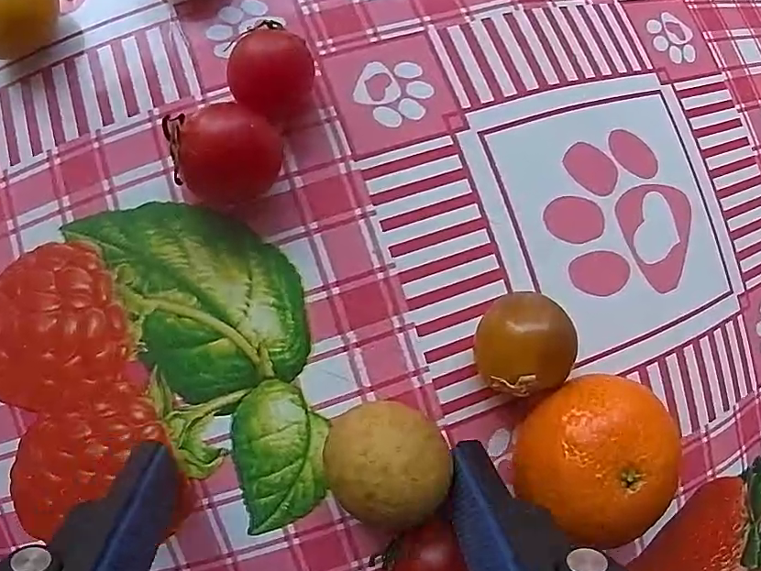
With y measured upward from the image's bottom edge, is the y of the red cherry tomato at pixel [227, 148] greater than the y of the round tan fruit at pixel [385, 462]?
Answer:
yes
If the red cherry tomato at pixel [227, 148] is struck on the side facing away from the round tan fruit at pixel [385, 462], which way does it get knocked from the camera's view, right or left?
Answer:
right
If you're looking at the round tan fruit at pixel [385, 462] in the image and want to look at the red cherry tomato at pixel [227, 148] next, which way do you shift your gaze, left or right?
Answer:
left
